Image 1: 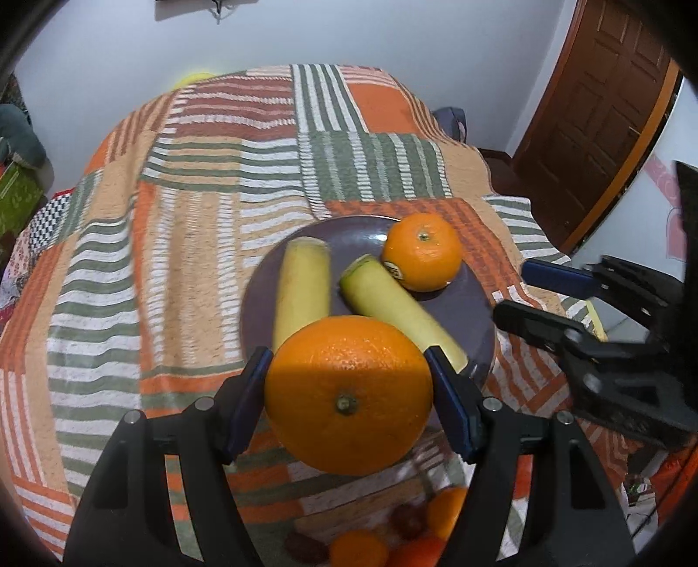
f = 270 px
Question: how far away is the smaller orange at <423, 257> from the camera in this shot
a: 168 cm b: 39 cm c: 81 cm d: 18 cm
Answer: d

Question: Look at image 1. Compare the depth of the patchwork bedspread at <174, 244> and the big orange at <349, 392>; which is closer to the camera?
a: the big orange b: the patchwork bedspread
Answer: a

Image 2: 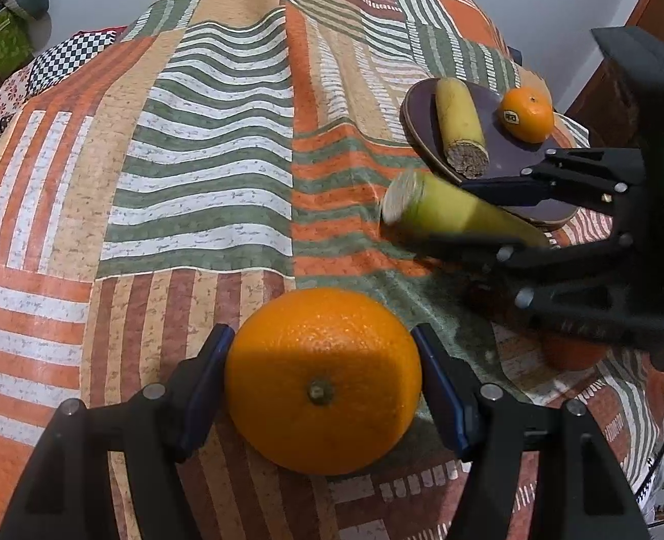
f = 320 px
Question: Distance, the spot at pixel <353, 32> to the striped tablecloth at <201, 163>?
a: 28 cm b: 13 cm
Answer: a

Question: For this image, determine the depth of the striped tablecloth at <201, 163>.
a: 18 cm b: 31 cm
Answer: a

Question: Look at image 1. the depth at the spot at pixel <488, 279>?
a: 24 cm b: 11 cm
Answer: a

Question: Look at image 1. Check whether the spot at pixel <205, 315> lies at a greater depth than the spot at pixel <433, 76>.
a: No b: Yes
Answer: a

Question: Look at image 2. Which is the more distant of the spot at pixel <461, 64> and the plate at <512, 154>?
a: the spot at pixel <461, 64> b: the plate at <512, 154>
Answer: a

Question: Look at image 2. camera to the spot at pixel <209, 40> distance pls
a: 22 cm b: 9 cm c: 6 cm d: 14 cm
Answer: a

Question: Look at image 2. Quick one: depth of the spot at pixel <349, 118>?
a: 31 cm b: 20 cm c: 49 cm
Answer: b

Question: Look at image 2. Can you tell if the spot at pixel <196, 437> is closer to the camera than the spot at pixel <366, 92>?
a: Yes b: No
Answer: a

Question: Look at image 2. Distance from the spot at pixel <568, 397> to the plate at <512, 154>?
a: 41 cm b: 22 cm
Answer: b

